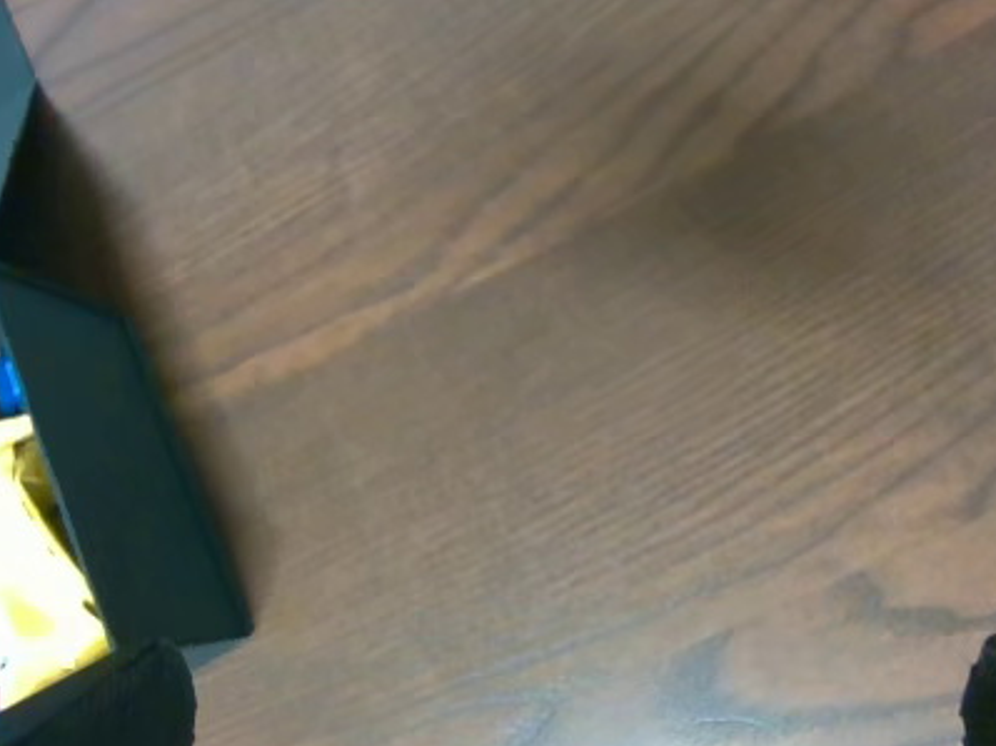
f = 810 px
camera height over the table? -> ~13.0 in
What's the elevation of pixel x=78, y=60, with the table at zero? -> ~0.0 in
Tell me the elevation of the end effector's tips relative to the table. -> ~9.2 in
